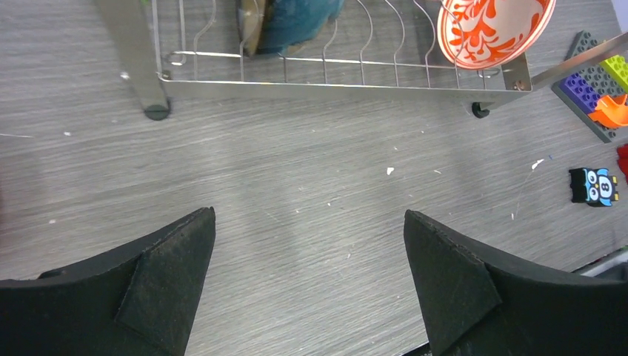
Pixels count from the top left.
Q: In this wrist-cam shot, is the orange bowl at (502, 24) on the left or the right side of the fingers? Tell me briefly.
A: Should be right.
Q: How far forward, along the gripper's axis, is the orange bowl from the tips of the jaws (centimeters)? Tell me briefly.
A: Estimated 26.7 cm.
